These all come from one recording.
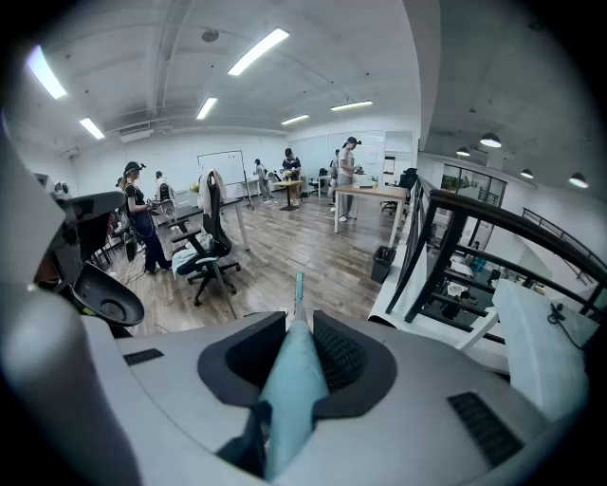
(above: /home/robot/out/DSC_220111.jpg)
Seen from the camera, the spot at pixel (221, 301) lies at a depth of 1.23 metres.
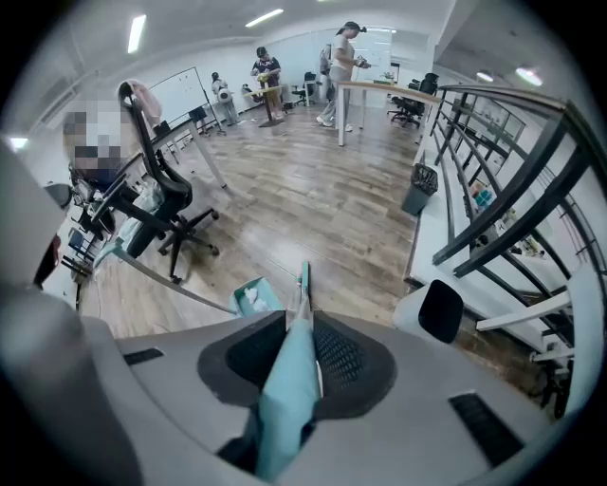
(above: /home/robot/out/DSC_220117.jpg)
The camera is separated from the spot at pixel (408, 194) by 0.85 metres.
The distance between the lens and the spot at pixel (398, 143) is 1.57 metres.
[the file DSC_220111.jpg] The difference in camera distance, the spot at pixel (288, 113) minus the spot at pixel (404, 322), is 3.84 metres.
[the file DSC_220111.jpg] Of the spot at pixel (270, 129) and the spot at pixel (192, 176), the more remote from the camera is the spot at pixel (270, 129).
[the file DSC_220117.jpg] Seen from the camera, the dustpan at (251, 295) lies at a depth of 0.76 metres.
